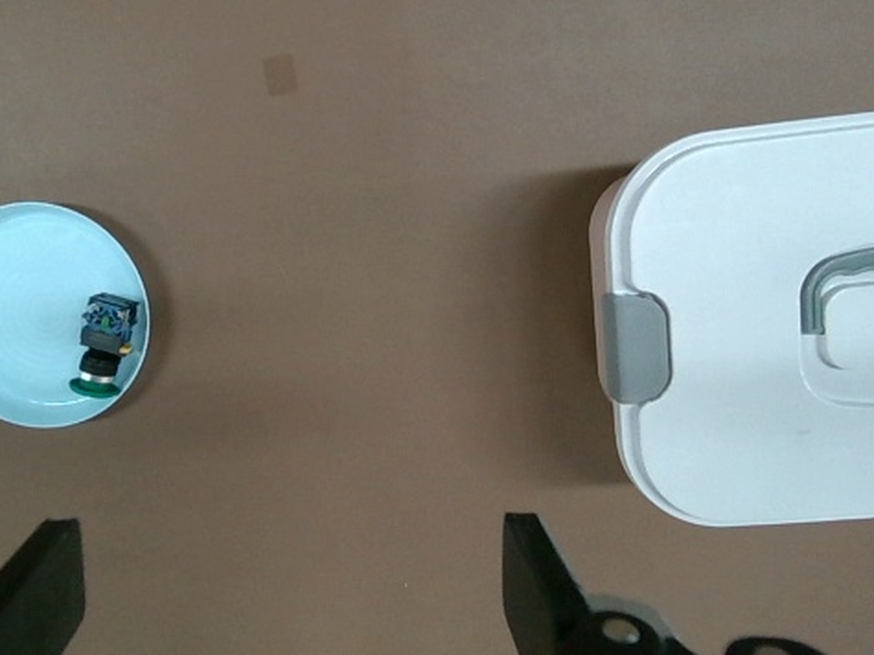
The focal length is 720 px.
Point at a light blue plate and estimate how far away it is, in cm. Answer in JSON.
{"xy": [15, 278], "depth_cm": 58.8}
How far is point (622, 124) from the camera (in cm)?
54.7
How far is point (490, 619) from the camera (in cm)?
60.2
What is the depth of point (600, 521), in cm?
58.6
